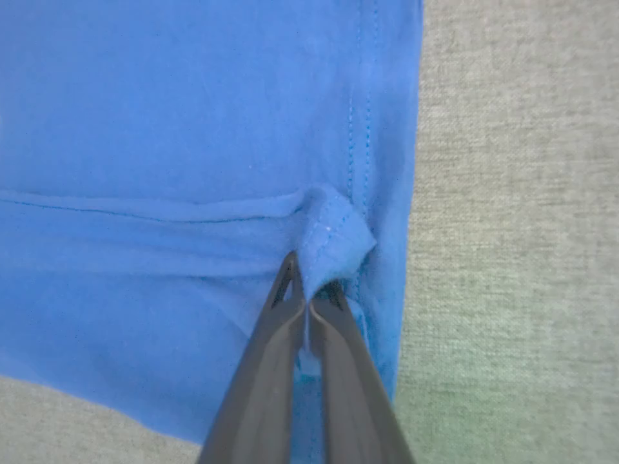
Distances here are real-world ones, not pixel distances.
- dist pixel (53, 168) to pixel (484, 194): 15.8cm.
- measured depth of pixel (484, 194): 8.9cm.
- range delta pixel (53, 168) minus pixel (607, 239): 4.0cm.
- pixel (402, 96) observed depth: 9.2cm.
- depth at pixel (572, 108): 8.5cm.
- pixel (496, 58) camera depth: 8.8cm.
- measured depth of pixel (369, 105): 9.4cm.
